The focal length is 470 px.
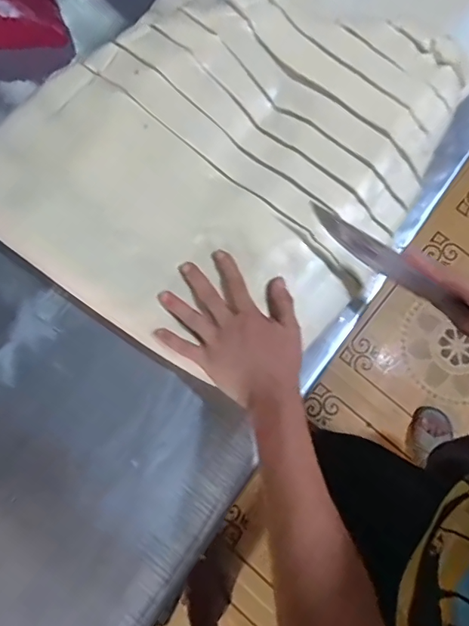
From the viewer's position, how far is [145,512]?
1.869ft

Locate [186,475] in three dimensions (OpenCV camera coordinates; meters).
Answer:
(-0.053, 0.186, 0.570)

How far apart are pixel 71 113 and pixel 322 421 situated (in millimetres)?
1039

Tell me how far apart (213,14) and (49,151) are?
27.5 cm

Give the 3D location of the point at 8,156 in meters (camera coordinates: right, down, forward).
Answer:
(-0.282, -0.199, 0.596)

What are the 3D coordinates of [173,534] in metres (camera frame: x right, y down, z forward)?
(-0.067, 0.249, 0.565)

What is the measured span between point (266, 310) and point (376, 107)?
29.5 centimetres

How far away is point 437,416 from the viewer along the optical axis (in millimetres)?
1304

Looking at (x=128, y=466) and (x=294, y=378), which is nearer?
(x=294, y=378)

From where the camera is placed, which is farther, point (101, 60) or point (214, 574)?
point (214, 574)

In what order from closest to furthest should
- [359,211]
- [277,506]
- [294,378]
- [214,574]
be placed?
[277,506], [294,378], [359,211], [214,574]

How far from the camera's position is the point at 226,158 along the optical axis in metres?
0.58

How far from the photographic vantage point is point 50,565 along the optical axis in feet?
1.86

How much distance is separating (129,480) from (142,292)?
219 mm

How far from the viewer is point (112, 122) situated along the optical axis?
1.939 feet

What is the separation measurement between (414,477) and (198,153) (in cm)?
55.2

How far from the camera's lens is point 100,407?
1.948 ft

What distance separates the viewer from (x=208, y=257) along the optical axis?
1.854 feet

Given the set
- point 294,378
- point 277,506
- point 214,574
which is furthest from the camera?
point 214,574

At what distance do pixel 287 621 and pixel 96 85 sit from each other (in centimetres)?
59.4

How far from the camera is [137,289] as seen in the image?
58.2cm

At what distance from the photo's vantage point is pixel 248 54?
1.926ft
